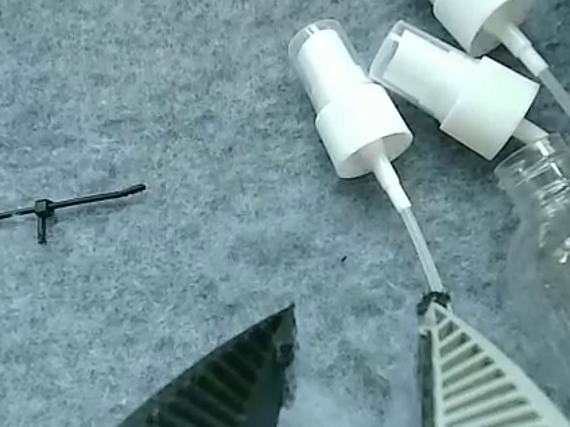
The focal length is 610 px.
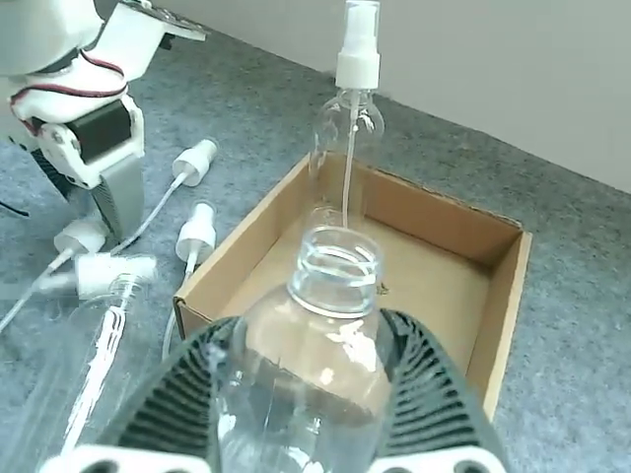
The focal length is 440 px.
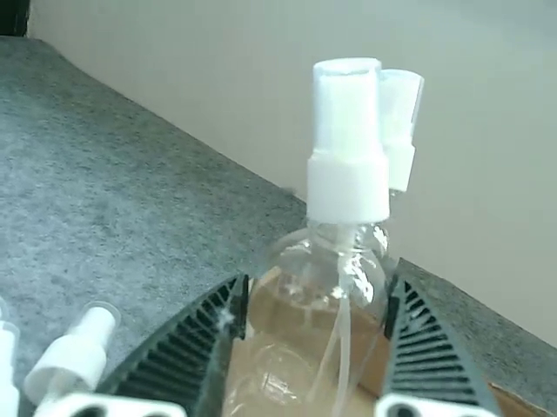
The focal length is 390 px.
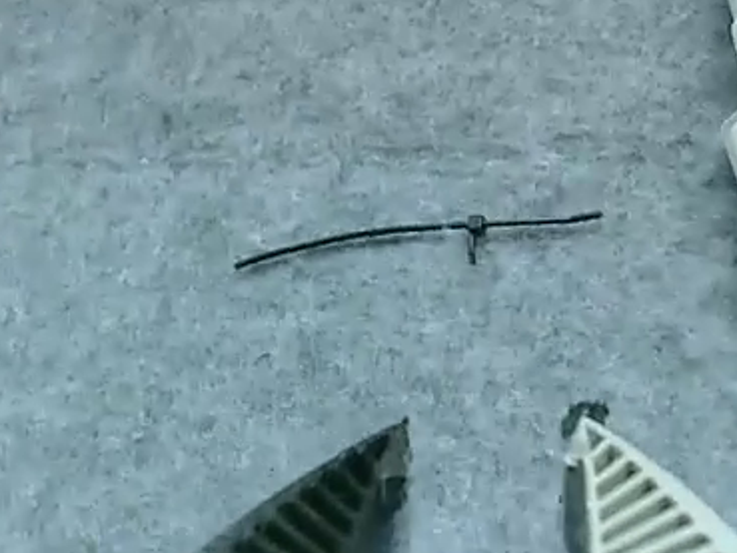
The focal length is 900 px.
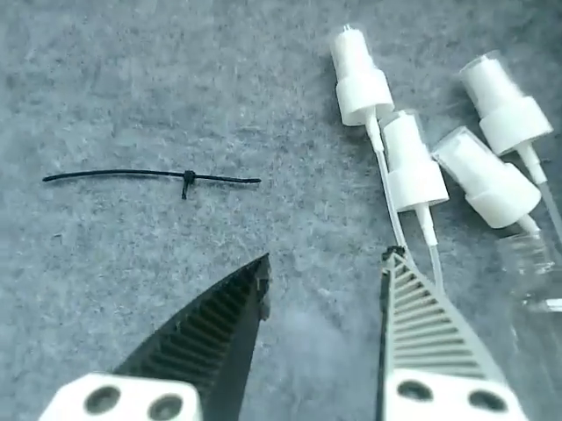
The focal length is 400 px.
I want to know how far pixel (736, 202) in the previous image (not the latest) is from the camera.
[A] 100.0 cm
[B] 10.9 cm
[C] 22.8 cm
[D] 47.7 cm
[C]
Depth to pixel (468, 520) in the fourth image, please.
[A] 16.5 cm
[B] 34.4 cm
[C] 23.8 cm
[C]
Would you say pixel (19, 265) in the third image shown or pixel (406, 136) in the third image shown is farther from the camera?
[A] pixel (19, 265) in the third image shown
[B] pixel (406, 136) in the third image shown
[A]
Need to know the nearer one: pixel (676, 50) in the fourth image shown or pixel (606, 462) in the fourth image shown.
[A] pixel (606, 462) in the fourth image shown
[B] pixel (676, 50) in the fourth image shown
[A]
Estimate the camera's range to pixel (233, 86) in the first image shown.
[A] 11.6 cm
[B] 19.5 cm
[B]
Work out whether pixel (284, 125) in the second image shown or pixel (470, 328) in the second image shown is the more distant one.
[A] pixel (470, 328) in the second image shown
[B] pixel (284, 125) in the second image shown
[B]
